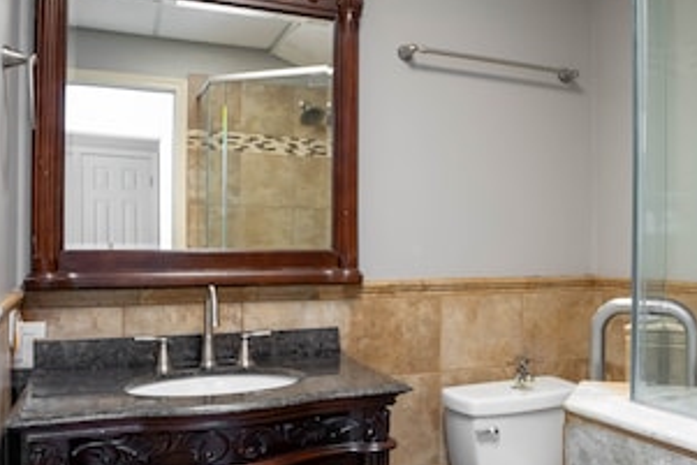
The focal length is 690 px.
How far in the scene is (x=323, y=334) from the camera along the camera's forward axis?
7.17ft

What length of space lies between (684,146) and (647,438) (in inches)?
33.0

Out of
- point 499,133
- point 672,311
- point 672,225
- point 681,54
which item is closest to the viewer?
point 672,311

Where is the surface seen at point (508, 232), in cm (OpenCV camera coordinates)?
(57, 0, 241)

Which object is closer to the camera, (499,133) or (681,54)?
(681,54)

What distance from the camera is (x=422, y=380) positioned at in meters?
2.27

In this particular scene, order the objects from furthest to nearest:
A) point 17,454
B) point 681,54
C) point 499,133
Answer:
point 499,133, point 17,454, point 681,54

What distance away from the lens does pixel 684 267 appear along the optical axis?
46.4 inches

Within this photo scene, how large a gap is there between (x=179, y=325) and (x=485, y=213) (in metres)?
1.04

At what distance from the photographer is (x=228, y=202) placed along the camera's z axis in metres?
2.15

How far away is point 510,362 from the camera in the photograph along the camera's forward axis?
2.37 metres

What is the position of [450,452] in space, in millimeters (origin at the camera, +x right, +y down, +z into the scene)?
(335, 710, 2213)

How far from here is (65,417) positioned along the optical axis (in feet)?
4.97

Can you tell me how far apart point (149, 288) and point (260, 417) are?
2.07 ft

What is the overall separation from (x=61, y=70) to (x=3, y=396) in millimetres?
844

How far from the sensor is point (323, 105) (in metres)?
2.20

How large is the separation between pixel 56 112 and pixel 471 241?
4.16 feet

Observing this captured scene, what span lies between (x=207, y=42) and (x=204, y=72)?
9 cm

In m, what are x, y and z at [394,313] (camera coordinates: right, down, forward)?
(0.16, 0.26, 2.26)

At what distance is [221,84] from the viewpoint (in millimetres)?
2158

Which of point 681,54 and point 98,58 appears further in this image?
point 98,58

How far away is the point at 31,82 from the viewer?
6.55 ft
